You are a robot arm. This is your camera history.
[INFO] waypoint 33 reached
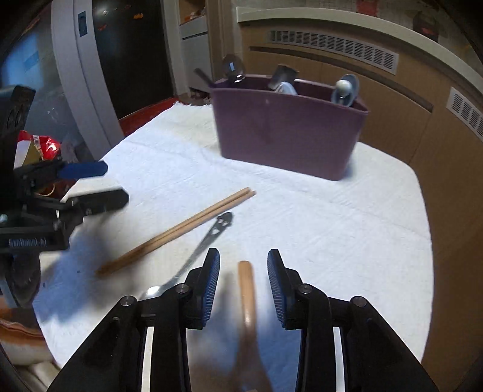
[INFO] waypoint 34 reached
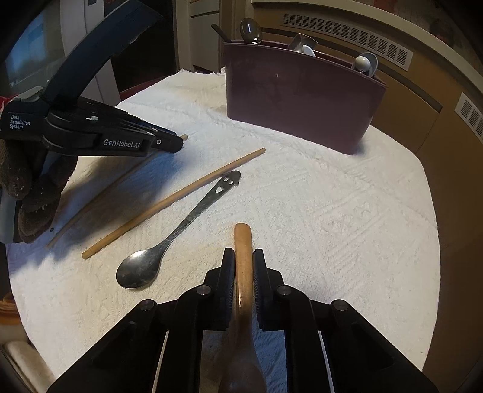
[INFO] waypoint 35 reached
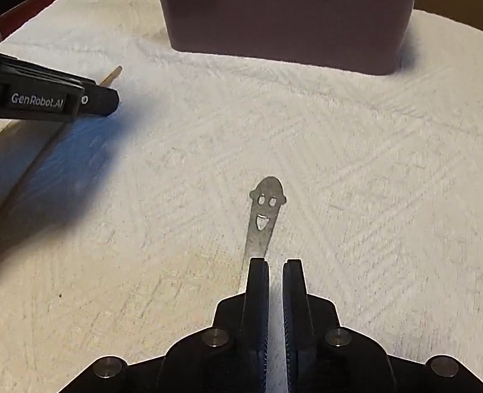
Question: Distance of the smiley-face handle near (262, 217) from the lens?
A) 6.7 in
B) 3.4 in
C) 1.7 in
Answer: A

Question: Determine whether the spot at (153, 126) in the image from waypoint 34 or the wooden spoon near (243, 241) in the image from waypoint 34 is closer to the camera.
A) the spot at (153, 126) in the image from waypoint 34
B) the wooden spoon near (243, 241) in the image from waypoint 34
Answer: B

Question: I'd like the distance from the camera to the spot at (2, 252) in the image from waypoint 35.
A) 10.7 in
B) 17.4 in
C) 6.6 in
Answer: C

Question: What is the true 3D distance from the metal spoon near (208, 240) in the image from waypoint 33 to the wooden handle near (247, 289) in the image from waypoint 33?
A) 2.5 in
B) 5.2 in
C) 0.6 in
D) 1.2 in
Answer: A

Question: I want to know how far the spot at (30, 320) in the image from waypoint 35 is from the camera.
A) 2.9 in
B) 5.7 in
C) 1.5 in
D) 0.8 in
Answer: B

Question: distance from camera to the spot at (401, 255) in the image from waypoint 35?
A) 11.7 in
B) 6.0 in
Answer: B

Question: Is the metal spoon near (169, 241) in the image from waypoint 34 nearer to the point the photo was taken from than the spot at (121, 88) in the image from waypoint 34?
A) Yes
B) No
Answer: A

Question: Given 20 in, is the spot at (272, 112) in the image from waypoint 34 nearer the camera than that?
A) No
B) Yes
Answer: B

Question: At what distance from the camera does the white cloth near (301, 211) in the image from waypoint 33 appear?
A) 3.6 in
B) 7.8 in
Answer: B

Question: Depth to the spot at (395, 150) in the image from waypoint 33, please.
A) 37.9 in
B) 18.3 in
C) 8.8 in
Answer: B

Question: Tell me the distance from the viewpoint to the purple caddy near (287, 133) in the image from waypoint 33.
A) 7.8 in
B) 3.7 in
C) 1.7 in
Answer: A

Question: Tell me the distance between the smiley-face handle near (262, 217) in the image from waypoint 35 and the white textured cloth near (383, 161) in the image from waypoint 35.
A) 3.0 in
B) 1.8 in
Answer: A

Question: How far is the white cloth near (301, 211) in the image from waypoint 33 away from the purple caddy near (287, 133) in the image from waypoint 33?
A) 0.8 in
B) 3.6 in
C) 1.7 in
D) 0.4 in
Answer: B

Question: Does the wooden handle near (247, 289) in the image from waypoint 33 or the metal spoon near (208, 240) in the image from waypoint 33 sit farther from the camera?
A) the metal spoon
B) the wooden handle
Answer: A

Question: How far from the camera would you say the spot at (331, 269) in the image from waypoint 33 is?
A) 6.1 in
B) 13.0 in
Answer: A

